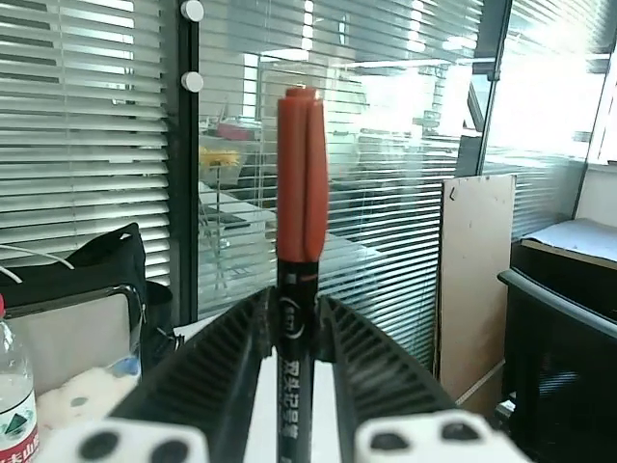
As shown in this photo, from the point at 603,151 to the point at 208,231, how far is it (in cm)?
178.2

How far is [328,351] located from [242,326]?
0.94 inches

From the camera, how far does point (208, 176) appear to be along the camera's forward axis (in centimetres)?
80.4

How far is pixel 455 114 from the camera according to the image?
1221mm

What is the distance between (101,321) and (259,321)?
1.528 ft

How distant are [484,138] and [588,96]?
733mm

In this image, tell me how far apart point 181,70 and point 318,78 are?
30.4cm

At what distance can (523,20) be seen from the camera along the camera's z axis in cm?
127.9

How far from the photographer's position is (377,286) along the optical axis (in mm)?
1184

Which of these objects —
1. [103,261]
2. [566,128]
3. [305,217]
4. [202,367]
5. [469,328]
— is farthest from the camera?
[566,128]

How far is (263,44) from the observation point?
0.81 m

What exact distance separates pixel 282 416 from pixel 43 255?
0.61 metres

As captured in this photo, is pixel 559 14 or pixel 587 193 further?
pixel 587 193

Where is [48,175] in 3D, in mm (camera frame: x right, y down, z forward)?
(-392, -83, 635)

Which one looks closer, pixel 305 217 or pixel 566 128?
pixel 305 217

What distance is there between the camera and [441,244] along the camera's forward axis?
1.16m

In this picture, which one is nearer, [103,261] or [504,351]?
[103,261]

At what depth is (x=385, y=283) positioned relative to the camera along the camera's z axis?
1201 millimetres

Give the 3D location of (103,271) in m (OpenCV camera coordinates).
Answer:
(-0.256, 0.048, 0.522)

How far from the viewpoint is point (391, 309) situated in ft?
4.08

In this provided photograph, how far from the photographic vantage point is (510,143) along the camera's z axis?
1391mm

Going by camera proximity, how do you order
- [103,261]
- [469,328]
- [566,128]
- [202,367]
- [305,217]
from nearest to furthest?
[202,367] → [305,217] → [103,261] → [469,328] → [566,128]

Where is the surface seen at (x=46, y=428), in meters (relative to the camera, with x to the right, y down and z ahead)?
(-0.296, 0.215, 0.473)
